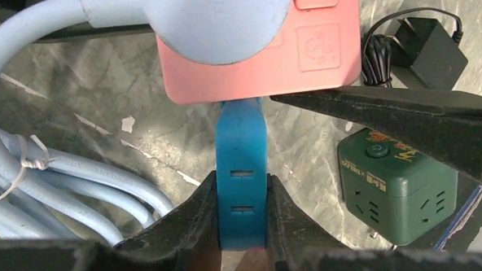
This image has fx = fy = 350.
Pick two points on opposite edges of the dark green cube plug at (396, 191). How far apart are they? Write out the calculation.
Actual span ≈ 7.6 cm
Edges: (339, 162), (445, 217)
Span in pixels = √((445 − 339)² + (217 − 162)²) = 119 px
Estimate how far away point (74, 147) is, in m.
0.162
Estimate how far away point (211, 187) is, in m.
0.117
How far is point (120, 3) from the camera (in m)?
0.084
